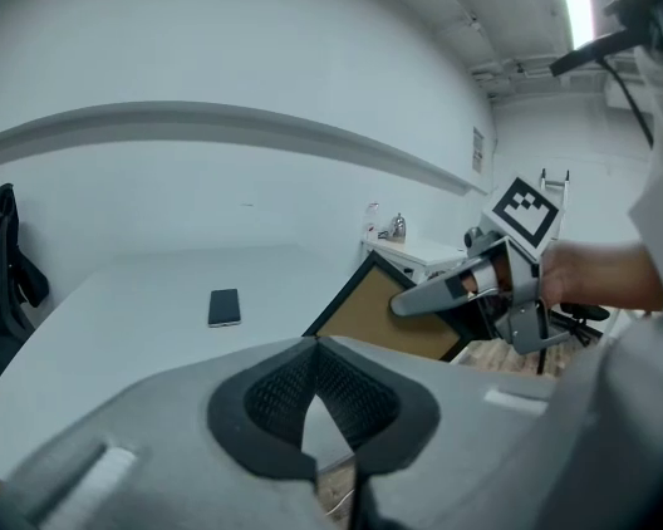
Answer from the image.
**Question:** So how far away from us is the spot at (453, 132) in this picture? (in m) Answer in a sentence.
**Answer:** The depth is 1.52 m.

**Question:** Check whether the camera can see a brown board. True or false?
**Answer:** True.

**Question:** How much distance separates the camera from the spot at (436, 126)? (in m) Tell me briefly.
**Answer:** Looks like 1.35 m.

